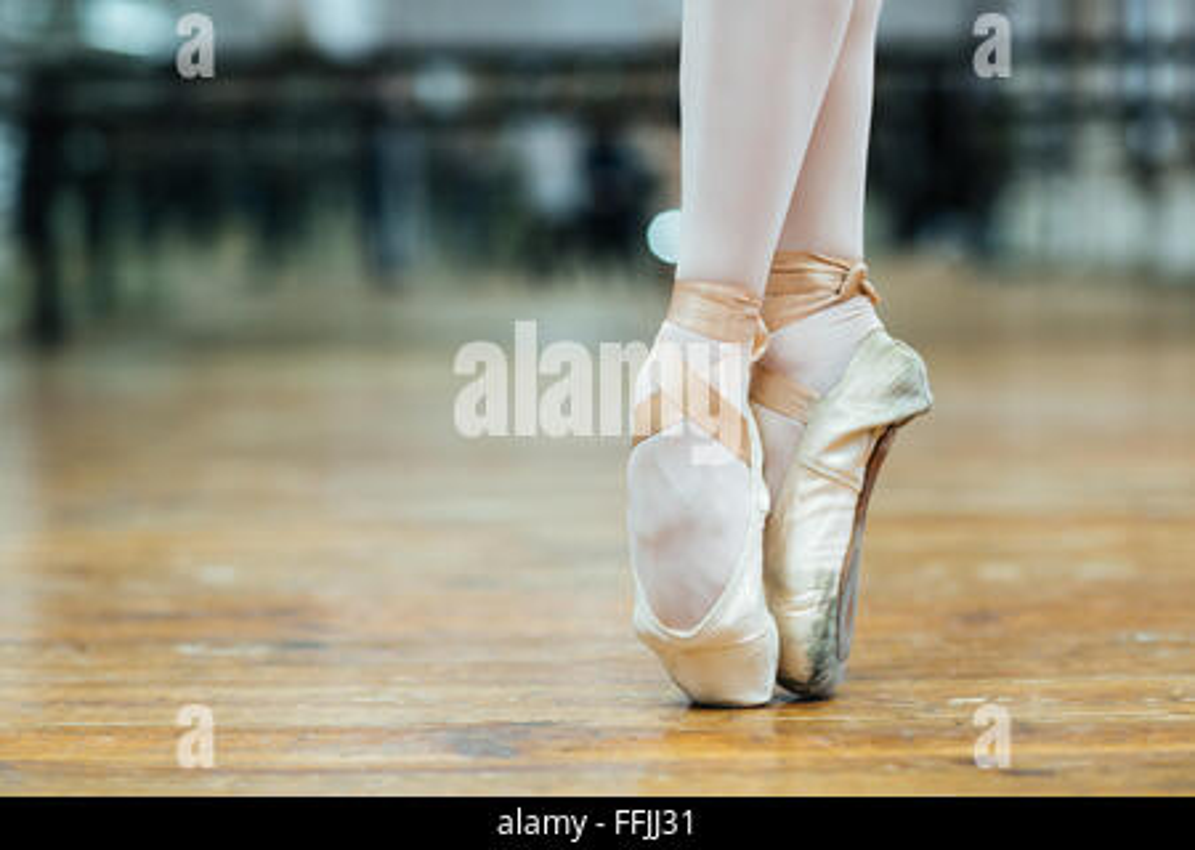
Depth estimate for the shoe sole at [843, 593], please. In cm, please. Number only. 128.6
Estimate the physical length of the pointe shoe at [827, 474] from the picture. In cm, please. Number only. 23.4
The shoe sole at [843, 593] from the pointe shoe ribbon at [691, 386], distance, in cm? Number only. 14.0
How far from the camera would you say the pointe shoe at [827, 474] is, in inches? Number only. 50.9
